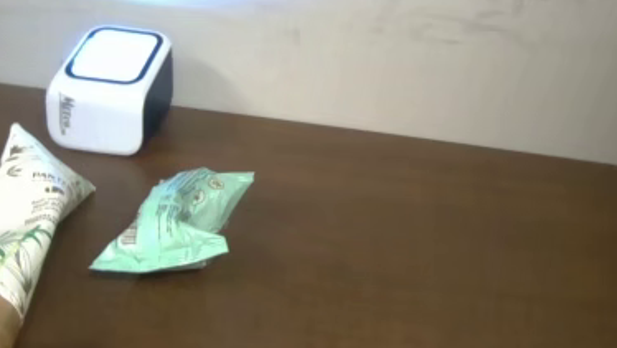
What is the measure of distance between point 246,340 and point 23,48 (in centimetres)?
48.8

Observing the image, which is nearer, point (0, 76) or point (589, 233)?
point (589, 233)

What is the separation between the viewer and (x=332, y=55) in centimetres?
59.3

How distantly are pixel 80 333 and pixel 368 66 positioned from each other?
0.40 meters

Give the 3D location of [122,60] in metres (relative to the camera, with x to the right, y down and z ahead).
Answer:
(-0.179, -0.110, 0.539)

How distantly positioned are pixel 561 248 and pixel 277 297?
250 millimetres

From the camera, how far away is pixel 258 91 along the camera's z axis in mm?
624

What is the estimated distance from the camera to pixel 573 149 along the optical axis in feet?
1.97

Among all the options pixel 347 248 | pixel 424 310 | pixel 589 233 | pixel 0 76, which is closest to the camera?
pixel 424 310

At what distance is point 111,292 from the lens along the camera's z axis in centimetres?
35.7

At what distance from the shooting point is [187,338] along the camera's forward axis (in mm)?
325

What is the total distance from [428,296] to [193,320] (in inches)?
6.33

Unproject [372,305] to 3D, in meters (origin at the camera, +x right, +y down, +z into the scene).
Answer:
(0.044, 0.090, 0.361)

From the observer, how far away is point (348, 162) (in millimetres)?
550

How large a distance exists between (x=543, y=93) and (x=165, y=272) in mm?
438

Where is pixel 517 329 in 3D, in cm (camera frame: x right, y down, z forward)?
(14.2, 10.5, 35.0)

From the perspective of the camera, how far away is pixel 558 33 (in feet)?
1.78

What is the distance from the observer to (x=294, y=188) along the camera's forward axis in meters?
0.49

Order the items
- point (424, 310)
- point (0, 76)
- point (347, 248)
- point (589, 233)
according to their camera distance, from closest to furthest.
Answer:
point (424, 310), point (347, 248), point (589, 233), point (0, 76)

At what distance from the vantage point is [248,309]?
350 millimetres

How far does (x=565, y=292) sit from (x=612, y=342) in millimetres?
52

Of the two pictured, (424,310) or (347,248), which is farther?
(347,248)
